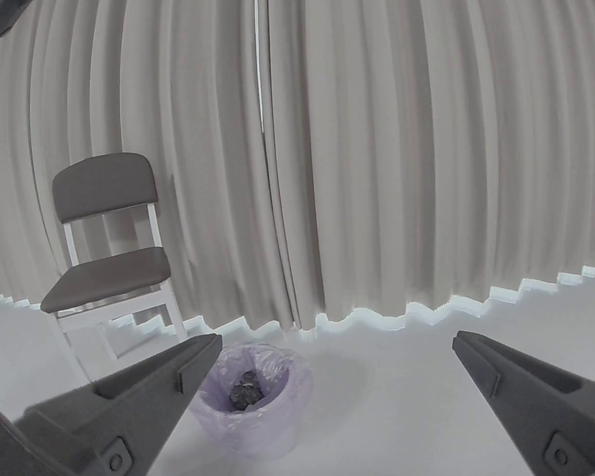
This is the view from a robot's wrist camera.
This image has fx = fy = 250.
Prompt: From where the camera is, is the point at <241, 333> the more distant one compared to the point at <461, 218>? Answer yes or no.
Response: yes

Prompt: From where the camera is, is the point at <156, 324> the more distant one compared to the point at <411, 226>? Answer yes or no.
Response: yes

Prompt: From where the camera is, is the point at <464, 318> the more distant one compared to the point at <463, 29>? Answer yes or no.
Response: yes

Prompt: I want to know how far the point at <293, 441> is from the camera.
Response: 0.553 m

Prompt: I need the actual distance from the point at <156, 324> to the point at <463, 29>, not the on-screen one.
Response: 1.890 m

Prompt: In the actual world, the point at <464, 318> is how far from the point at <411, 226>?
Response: 0.469 m

